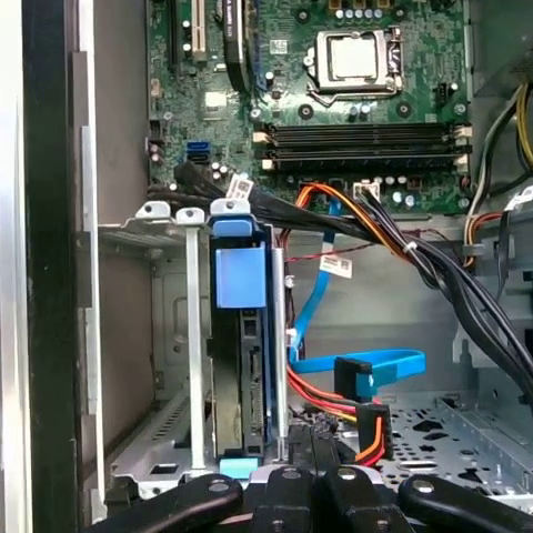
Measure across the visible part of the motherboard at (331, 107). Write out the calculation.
True size ≈ 24.1 cm
Edge pixels: (150, 107), (466, 107)
Apparent size = 466 - 150 = 316 px
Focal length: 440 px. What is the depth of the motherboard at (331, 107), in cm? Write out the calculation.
Depth = focal length * true size / apparent size = 440 * 24.1 / 316 = 33.6 cm
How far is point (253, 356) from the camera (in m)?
0.198
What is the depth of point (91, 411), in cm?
18.2
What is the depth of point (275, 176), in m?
0.332
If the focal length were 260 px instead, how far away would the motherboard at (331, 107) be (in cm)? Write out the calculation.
Depth = focal length * true size / apparent size = 260 * 24.1 / 316 = 19.8 cm
